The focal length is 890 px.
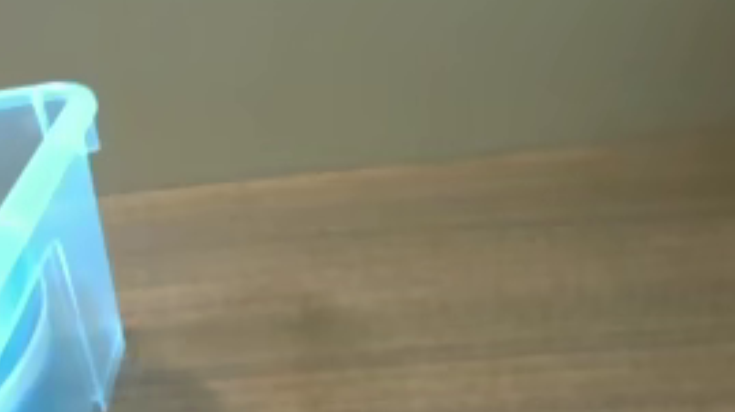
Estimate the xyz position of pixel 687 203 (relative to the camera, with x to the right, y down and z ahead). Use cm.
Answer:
(19.5, -0.2, 52.4)

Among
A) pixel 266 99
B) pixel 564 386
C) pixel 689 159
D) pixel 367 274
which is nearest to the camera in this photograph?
pixel 564 386

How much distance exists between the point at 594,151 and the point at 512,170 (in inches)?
2.43

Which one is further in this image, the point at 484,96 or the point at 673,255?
the point at 484,96

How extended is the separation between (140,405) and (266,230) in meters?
0.169

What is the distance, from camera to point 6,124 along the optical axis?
447 mm

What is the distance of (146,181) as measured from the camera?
2.159 ft

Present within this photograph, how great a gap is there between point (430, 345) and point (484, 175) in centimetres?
19.0

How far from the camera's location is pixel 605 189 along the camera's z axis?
55.8 cm

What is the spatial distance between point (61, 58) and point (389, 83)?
222 mm

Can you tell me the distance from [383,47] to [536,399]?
0.295 m

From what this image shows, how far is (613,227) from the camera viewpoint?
0.513m

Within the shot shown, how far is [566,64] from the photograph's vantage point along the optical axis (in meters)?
0.602

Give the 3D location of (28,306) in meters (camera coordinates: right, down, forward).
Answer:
(-0.122, 0.037, 0.333)

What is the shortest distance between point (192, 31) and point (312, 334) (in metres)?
0.246

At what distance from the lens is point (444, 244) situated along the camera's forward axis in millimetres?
526

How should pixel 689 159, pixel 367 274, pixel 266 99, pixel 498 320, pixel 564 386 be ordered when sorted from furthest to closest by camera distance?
pixel 266 99, pixel 689 159, pixel 367 274, pixel 498 320, pixel 564 386

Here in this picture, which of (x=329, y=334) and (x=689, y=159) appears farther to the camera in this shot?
(x=689, y=159)

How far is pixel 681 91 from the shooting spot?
23.92 inches

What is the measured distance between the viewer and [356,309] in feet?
1.562

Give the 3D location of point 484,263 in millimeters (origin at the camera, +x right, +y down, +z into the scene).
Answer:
(68, 32, 499)

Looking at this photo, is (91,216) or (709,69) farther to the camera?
(709,69)

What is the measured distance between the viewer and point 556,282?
47.1 cm
